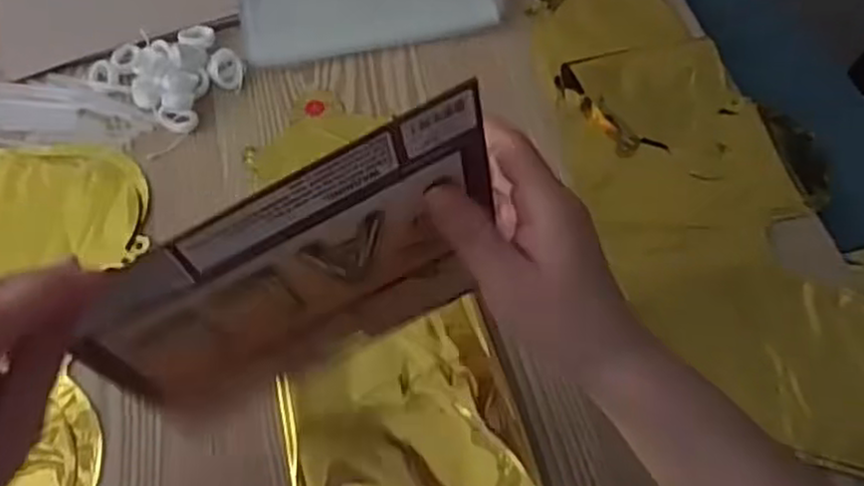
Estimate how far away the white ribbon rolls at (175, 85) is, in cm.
57.0
